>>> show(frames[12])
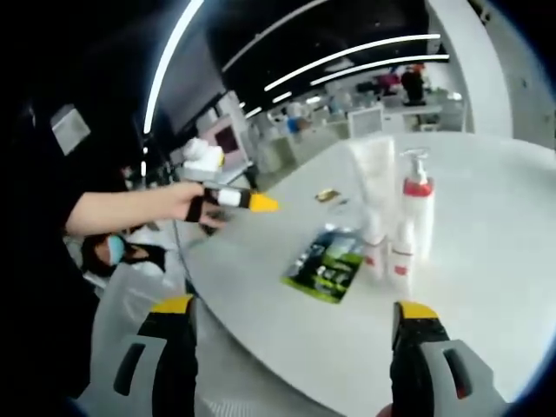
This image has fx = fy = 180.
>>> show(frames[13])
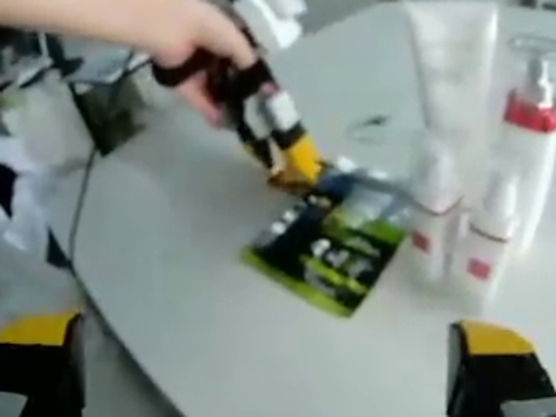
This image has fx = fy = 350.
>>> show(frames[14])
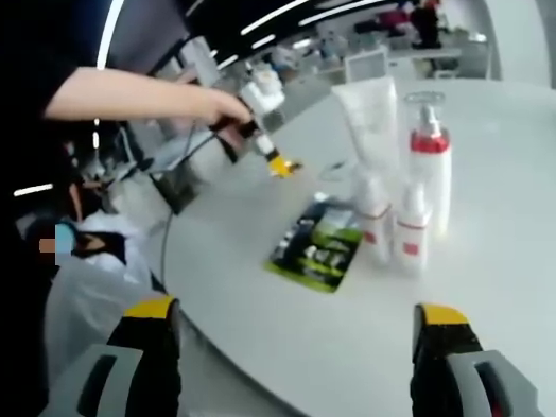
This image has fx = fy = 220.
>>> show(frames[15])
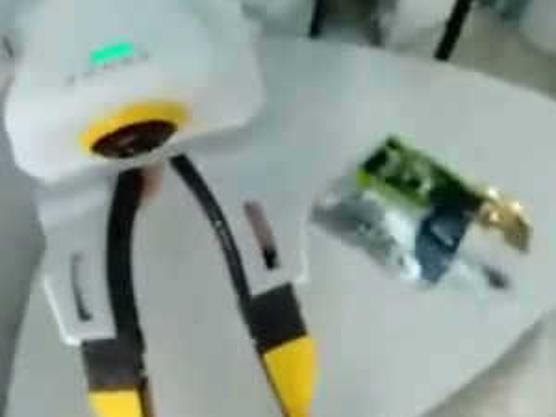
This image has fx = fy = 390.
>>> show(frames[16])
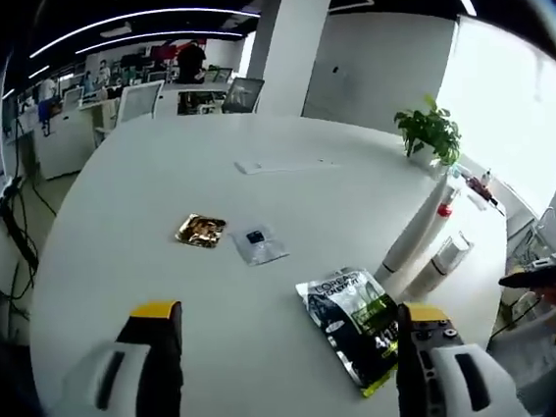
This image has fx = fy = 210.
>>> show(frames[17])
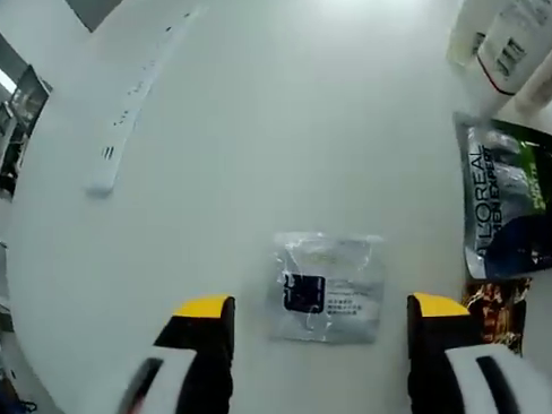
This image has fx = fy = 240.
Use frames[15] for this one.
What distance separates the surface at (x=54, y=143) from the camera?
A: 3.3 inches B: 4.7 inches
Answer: A
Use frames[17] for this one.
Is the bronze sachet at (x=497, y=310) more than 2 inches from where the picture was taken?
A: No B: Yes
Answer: B
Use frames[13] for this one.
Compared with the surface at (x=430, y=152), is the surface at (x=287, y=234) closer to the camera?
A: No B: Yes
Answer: A
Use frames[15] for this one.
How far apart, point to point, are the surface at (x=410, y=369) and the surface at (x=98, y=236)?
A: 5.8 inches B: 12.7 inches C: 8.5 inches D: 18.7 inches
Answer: C
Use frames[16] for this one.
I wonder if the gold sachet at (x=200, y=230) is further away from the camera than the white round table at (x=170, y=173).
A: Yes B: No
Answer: B
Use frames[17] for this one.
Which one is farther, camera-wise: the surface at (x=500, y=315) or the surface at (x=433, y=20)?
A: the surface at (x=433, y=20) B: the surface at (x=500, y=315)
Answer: A
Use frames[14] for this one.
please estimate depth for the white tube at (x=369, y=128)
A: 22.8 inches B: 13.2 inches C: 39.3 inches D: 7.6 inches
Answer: D
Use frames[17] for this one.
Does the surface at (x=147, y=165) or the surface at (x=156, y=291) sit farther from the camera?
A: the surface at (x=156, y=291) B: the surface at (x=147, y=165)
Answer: B
